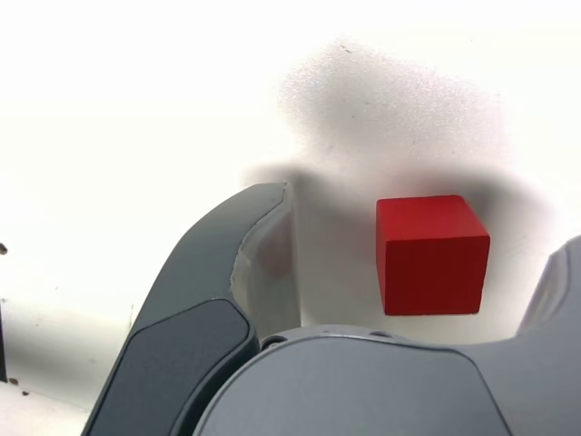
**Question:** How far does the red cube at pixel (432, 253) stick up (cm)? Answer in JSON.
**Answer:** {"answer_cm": 4.1}

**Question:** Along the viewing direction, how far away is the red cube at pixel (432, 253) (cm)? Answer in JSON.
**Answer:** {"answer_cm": 14.0}

